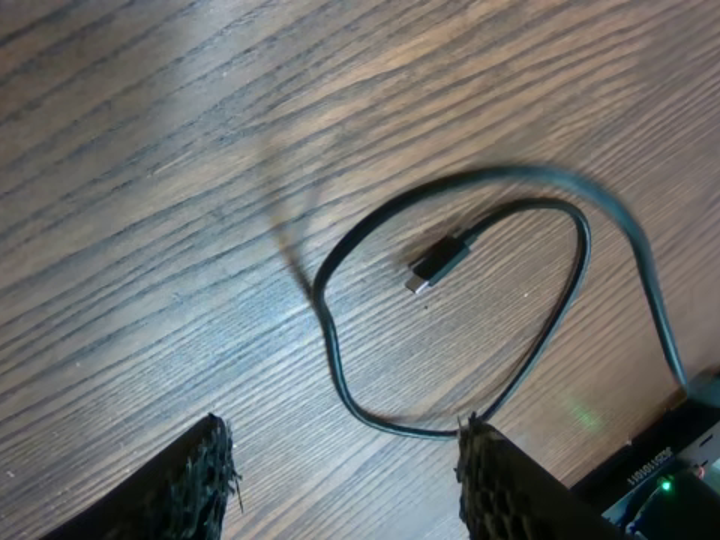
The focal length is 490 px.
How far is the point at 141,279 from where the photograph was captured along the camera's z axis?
0.16m

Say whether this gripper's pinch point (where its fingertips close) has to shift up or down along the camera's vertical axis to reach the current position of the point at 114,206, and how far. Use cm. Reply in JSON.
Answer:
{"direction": "up", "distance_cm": 5.3}

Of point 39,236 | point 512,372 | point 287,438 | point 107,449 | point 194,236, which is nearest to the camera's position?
point 39,236

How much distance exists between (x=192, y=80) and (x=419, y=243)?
107 mm

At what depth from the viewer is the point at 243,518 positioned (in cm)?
23.1

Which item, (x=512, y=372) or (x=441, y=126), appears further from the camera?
(x=512, y=372)

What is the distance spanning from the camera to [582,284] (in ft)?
0.89

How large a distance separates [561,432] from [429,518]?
109 mm

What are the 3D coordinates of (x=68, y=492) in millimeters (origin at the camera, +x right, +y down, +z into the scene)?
(-110, 84, 181)

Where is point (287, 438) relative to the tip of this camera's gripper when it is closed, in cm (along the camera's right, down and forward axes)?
(-3.1, 4.3, 12.5)

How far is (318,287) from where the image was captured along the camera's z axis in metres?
0.19

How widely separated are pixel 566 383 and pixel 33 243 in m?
0.29

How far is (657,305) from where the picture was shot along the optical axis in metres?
0.32

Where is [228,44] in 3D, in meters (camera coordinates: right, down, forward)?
(-0.038, -0.064, 0.138)

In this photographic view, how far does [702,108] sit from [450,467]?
0.24m

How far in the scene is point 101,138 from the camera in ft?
0.44

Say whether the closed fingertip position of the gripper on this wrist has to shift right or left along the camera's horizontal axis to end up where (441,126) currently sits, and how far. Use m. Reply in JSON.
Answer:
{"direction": "right", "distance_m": 0.033}

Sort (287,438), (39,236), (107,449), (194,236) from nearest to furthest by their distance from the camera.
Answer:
(39,236), (194,236), (107,449), (287,438)

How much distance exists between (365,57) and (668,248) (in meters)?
0.23

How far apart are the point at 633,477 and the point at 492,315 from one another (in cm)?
23.4

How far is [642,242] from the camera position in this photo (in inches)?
10.92

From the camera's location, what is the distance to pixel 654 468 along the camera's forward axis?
0.37 metres

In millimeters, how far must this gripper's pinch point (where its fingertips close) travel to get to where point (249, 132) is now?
101

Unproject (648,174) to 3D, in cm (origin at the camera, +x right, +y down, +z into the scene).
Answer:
(14.9, -4.9, 25.2)

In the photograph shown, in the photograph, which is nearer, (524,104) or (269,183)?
(269,183)

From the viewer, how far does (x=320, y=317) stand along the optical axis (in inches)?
7.76

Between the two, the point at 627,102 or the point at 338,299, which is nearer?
the point at 338,299
